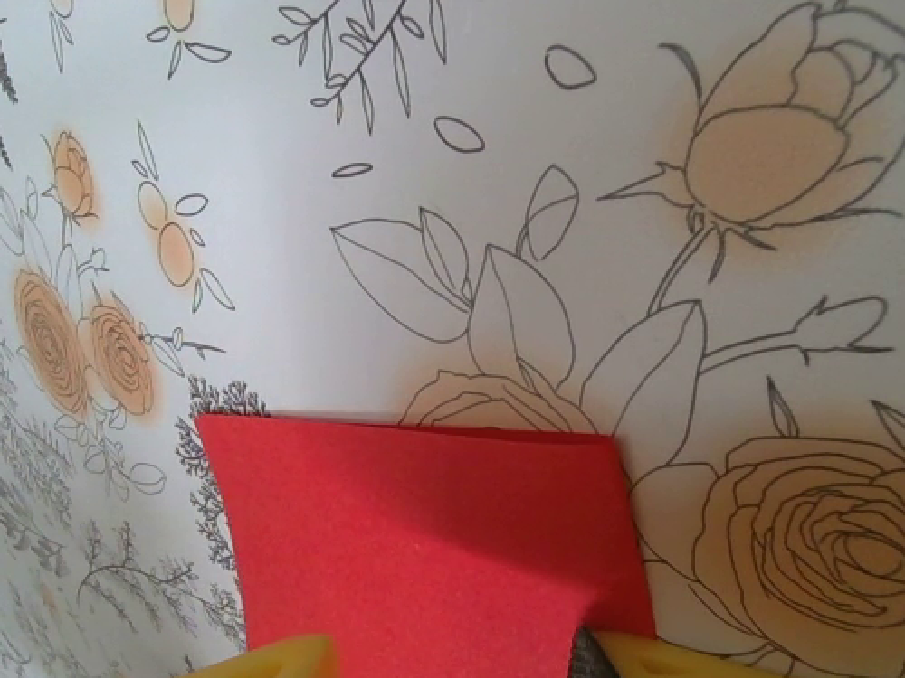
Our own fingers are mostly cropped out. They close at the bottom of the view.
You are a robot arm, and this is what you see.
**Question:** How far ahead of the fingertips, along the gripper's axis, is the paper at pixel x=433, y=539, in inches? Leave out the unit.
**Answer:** 0.7

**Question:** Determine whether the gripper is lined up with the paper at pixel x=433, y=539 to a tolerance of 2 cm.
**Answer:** yep

